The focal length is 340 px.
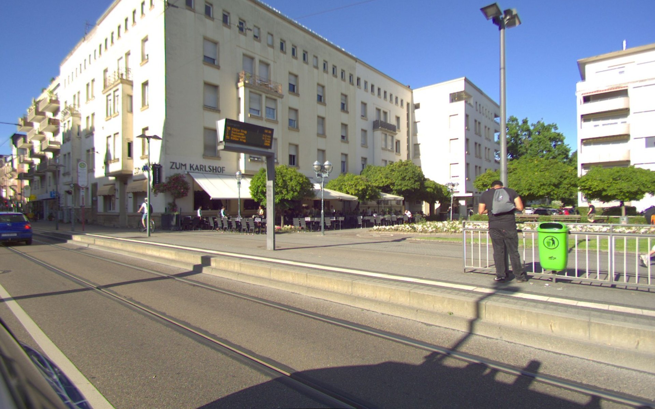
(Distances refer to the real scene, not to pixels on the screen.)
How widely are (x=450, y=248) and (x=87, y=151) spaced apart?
3619 cm

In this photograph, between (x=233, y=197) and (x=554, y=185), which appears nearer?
(x=233, y=197)

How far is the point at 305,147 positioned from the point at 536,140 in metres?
53.3

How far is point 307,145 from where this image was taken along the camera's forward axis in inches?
1311

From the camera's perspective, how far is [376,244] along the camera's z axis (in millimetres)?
13287

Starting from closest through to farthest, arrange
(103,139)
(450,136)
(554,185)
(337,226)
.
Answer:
(337,226) → (554,185) → (103,139) → (450,136)

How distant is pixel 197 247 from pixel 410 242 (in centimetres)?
862

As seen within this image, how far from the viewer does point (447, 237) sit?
16.2 metres

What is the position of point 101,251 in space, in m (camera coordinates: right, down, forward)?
(-8.16, 1.71, 12.60)

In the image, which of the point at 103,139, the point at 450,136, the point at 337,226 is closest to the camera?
the point at 337,226

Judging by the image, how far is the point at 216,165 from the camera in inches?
1012

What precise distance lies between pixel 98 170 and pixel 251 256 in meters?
30.3

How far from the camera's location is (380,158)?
138 feet

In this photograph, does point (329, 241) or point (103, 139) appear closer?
point (329, 241)

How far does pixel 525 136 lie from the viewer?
69.3 metres

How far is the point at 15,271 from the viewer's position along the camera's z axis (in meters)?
8.67

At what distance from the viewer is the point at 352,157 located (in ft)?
128

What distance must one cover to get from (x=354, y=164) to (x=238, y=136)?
3077cm

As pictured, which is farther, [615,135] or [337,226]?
[615,135]

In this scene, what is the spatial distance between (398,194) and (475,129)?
22709mm

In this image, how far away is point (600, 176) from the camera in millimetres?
26452

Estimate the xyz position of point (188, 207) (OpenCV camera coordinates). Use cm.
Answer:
(-943, 25, 2398)

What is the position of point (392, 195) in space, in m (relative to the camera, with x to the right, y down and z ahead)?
(7.18, -0.77, 35.03)
